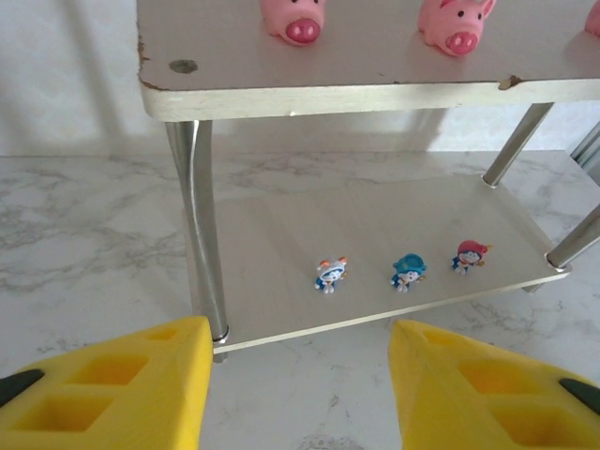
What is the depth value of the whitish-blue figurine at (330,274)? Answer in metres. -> Looks like 0.398 m.
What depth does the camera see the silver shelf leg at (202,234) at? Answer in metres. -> 0.241 m from the camera.
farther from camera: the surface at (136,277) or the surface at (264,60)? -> I'd go with the surface at (136,277).
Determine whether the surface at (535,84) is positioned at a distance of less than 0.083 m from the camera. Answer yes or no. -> no
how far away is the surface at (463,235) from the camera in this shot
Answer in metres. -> 0.510 m from the camera.
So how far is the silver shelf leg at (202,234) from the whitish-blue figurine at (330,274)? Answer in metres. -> It comes to 0.191 m.
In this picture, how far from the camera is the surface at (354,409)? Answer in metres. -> The depth is 0.408 m.
